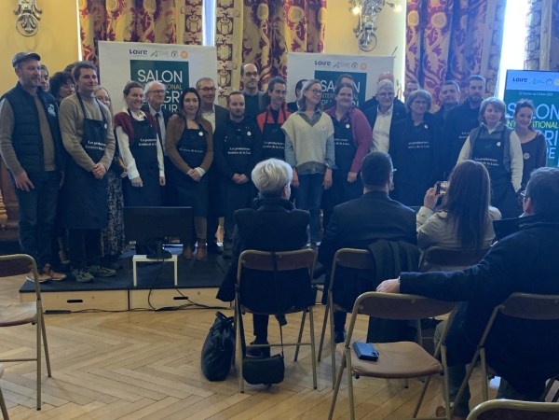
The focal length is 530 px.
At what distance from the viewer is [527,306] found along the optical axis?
1.79 metres

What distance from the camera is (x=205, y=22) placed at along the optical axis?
20.7 feet

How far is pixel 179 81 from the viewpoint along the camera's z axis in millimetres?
5230

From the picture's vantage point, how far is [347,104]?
4734 millimetres

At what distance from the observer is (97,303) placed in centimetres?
386

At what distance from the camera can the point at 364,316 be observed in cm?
386

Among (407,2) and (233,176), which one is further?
(407,2)

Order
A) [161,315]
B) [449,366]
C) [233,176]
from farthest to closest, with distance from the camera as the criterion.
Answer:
[233,176] → [161,315] → [449,366]

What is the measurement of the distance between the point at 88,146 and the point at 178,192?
3.07 feet

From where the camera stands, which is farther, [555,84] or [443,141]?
[555,84]

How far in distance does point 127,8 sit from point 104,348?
13.0 ft

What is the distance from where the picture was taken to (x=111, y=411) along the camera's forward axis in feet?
7.95

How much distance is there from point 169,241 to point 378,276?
119 inches

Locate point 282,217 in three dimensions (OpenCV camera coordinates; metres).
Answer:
(0.02, 0.04, 2.71)

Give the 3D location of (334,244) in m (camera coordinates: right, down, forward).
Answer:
(0.29, 0.18, 2.80)

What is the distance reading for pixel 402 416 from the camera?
2463 millimetres

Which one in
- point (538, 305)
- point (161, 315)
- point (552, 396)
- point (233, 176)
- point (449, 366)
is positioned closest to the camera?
point (538, 305)

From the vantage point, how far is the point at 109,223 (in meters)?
4.38

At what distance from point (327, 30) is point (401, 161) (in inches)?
96.2

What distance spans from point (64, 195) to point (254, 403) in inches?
90.0

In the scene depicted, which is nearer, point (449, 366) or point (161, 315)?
point (449, 366)

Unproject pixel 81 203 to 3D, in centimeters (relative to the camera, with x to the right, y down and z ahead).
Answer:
(-146, -4, 392)

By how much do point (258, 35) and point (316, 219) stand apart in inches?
101
